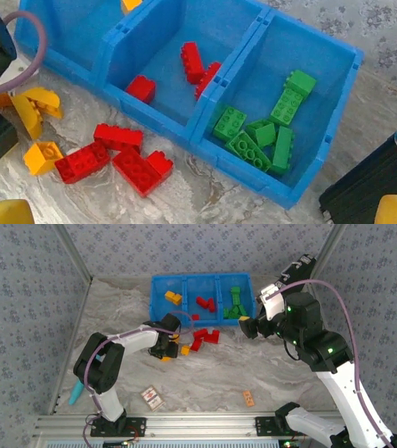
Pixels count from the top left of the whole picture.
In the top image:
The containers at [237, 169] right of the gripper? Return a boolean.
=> True
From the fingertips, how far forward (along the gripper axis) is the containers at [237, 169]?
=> ~27.7 centimeters.
